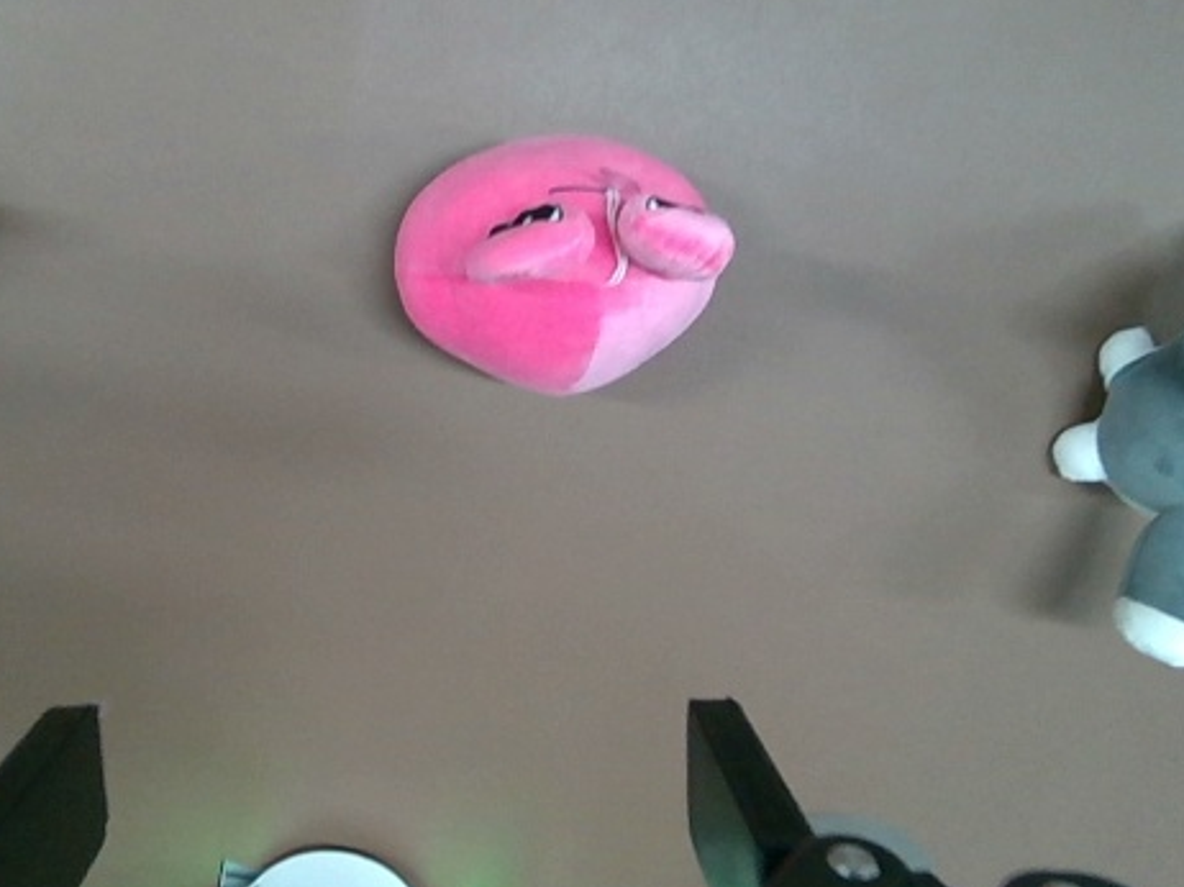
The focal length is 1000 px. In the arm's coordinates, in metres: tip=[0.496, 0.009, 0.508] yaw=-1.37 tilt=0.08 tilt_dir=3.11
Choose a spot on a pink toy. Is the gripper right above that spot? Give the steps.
Pink toy: at (559, 265)
Where the gripper would land: (449, 319)
Gap right in the picture ~ 0.057 m
Gap up in the picture ~ 0.036 m
Picture right, in the arm's axes = (cos(yaw), sin(yaw)) = (cos(-1.37), sin(-1.37)) = (0.199, -0.980)
Picture up, in the arm's axes = (-sin(yaw), cos(yaw)) = (0.980, 0.199)
Move = gap right * picture right + gap up * picture up = 0.057 * (0.199, -0.980) + 0.036 * (0.980, 0.199) = (0.047, -0.049) m
Target = tip + move = (0.496, 0.009) + (0.047, -0.049) = (0.543, -0.040) m
Length of the move = sqrt(0.047**2 + (-0.049)**2) = 0.068 m
Lined up (within 0.02 m)? 0.068 >= 0.02, so no
